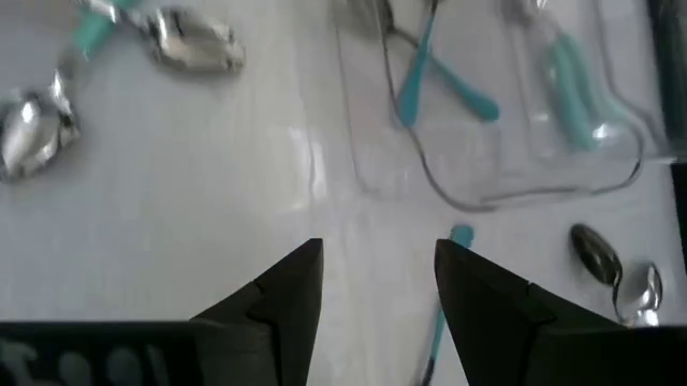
Q: Want the teal handle at (480, 103) closer to the image centre? Push it from which side, right or left?
A: right
Q: Counting pixel columns from the left edge, does the shiny silver-bowled spoon at (194, 44) sit in a higher-numbered column than the teal handle at (480, 103)?
A: no
